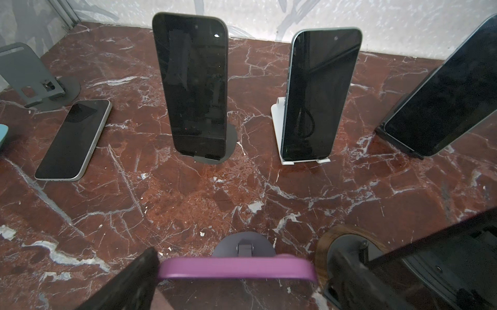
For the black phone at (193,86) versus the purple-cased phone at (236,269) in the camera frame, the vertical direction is up.
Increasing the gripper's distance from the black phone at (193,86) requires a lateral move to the right.
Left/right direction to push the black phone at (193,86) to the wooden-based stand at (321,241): right.
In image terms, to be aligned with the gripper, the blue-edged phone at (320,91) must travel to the left.
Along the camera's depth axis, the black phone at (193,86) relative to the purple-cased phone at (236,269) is farther.
